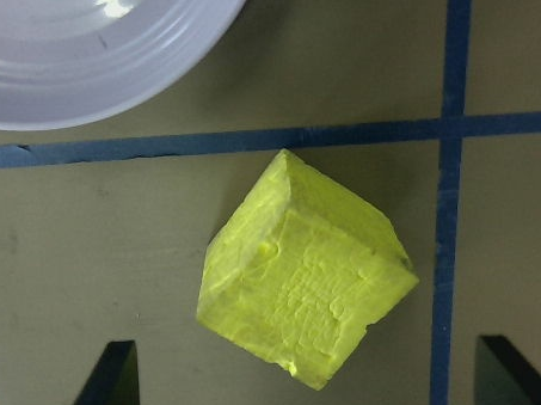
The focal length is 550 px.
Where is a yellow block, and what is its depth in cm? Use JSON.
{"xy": [303, 283], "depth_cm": 20.1}
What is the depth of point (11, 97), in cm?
22.0
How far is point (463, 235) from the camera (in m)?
0.261
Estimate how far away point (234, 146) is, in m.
0.245
